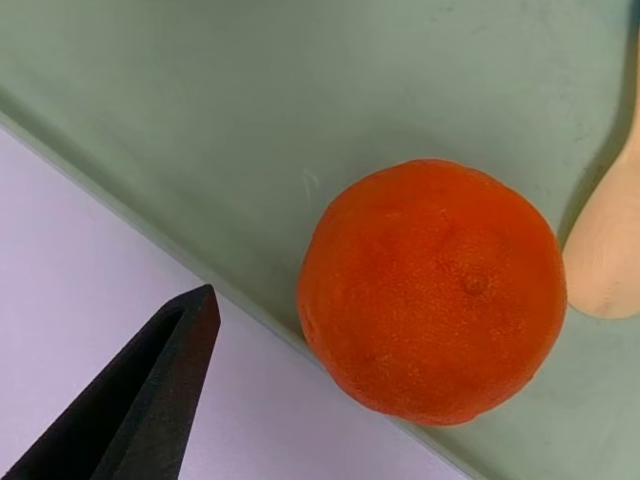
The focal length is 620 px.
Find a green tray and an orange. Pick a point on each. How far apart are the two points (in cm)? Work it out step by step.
Green tray: at (216, 97), depth ~ 20.4 cm
Orange: at (432, 281), depth ~ 14.2 cm
Difference across the image ~ 9.5 cm
Depth difference = 20.4 - 14.2 = 6.2 cm
Total distance = sqrt(difference across the image**2 + depth difference**2) = sqrt(9.5**2 + 6.2**2) = 11.3 cm
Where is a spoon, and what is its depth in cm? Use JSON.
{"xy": [618, 250], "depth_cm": 21.4}
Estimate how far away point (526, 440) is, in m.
0.227
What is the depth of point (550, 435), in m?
0.228
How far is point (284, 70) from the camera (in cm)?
20.6
